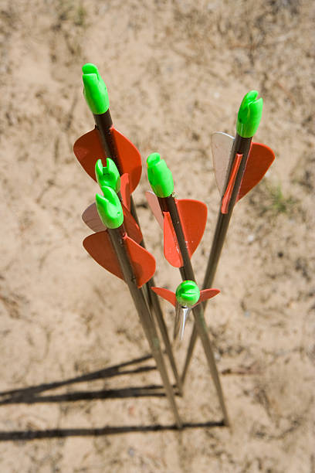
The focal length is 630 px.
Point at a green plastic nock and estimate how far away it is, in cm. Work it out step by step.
Position in the image: (95, 90)
Endpoints: (87, 62), (100, 113)
Apparent span = √((100 - 87)² + (113 - 62)²) = 53 px
Real span ≈ 2.0 cm
Distance from the camera = focal length × real span / apparent span = 630 × 2.0 / 53 = 23.8 cm
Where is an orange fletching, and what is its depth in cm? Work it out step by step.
Position in the image: (111, 260)
Endpoints: (83, 240), (154, 271)
Apparent span = √((154 - 83)² + (271 - 240)²) = 77 px
Real span ≈ 3.4 cm
Distance from the camera = focal length × real span / apparent span = 630 × 3.4 / 77 = 27.8 cm
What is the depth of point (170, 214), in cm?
26.1
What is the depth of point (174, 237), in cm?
27.1
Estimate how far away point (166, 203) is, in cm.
25.6
